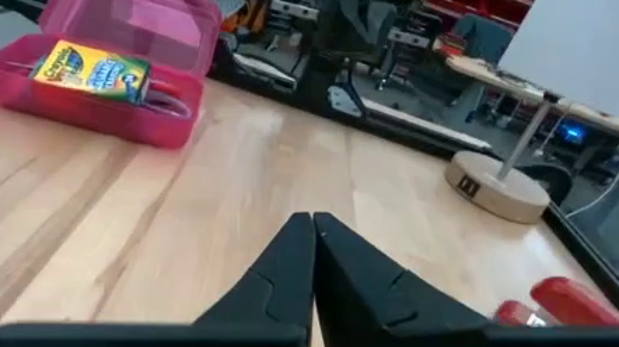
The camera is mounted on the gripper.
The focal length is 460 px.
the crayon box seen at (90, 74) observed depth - 0.4 meters
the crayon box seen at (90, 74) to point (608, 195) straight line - 3.3 meters
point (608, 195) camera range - 3.0 meters
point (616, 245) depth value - 3.1 meters
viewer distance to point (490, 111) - 4.3 meters
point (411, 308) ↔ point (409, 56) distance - 0.5 meters
